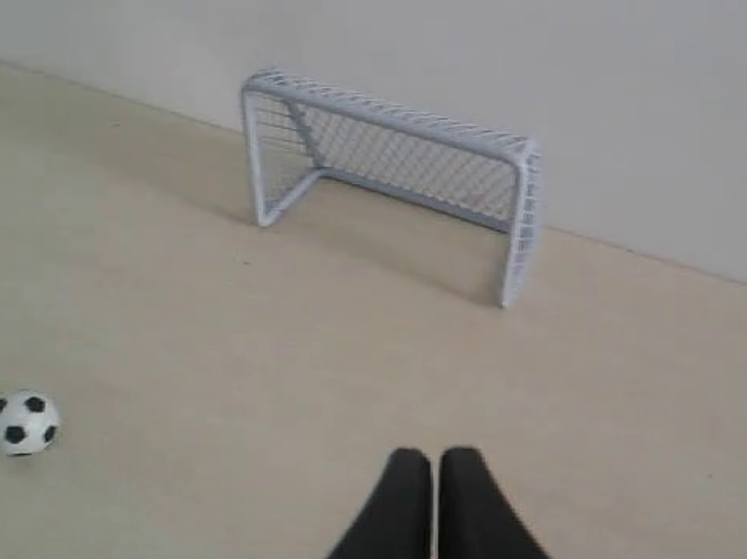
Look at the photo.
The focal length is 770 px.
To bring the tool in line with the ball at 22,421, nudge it left.
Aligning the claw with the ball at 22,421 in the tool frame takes 215 mm left and 132 mm down.
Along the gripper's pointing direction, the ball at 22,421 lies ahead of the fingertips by 259 mm.
